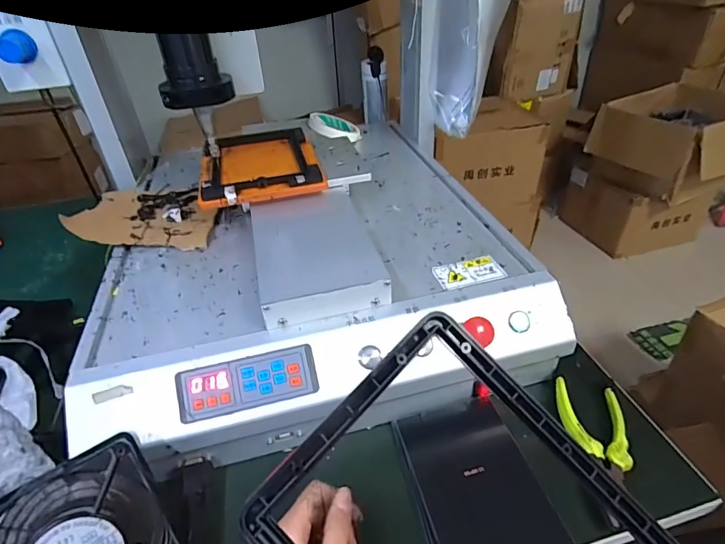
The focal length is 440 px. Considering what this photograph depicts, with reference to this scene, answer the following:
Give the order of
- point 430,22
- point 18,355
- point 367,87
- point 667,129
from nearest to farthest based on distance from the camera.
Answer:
point 18,355
point 430,22
point 367,87
point 667,129

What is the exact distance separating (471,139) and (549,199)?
86.9 centimetres

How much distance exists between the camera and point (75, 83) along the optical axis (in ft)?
1.87

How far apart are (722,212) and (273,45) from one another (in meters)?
2.27

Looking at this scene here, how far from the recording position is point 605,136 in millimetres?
1792

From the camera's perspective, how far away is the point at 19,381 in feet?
1.57

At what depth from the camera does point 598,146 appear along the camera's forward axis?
1.84 metres

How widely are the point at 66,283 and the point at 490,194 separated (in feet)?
4.64

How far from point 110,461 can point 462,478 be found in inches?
11.28

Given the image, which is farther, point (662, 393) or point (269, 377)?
point (662, 393)

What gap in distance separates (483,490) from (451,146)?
4.382 feet

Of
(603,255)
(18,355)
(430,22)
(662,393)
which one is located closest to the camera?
(18,355)

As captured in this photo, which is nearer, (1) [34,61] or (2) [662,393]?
(1) [34,61]

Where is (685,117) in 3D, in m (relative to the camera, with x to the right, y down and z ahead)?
(1.344, -0.642, 1.807)

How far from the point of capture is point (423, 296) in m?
0.43

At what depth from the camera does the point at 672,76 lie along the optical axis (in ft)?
6.21

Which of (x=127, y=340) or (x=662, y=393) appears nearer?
(x=127, y=340)

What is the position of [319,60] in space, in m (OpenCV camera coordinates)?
(-0.202, -0.999, 2.056)

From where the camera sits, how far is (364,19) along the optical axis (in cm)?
162.7

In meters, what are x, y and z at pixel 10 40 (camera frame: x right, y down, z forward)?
(-0.416, -0.273, 0.514)

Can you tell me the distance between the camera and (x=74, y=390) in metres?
0.36

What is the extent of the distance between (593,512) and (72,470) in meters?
0.41

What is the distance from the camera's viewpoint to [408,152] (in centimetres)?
72.3
